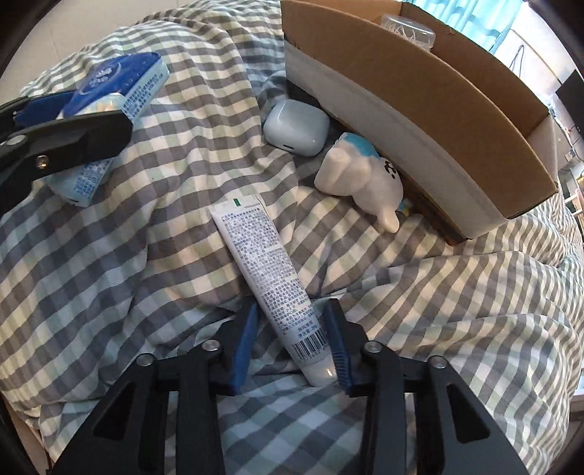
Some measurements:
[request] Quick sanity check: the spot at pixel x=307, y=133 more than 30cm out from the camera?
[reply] No
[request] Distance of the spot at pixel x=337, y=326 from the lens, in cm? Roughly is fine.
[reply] Approx. 9cm
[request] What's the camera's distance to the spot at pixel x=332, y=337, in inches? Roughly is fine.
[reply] Approx. 4in
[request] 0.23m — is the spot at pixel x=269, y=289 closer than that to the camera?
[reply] Yes
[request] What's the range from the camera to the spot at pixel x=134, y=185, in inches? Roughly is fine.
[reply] Approx. 4in
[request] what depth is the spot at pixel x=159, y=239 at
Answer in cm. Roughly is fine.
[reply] Approx. 11cm
